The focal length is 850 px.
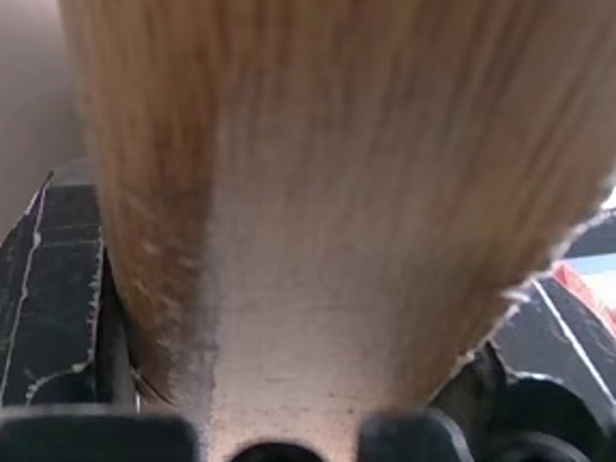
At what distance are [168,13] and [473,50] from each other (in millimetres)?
19

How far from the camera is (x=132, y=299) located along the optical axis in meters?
0.065

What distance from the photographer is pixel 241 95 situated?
56 mm

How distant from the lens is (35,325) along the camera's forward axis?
0.215 feet

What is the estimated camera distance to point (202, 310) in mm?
63

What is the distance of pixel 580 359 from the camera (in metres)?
0.072

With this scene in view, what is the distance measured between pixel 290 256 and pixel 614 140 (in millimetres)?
23

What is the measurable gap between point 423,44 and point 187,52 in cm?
1.5

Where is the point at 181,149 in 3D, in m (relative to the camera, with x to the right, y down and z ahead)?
(-0.009, -0.006, 0.061)

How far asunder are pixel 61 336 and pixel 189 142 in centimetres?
1.9

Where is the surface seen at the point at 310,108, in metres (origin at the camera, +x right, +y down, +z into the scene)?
(0.000, -0.008, 0.057)

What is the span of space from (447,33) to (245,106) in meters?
0.014

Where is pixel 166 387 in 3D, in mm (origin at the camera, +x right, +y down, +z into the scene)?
(-12, 14, 73)

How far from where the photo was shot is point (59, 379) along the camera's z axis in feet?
0.204

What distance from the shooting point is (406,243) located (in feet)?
0.206

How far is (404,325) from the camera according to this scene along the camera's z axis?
0.216 feet

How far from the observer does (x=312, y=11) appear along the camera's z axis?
50 mm
